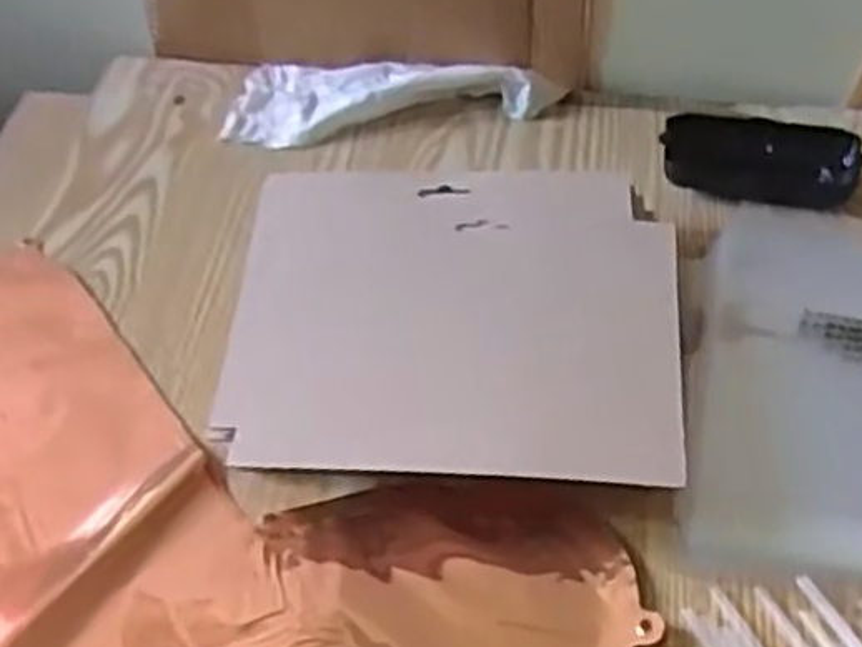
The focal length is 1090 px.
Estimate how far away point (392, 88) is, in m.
0.653
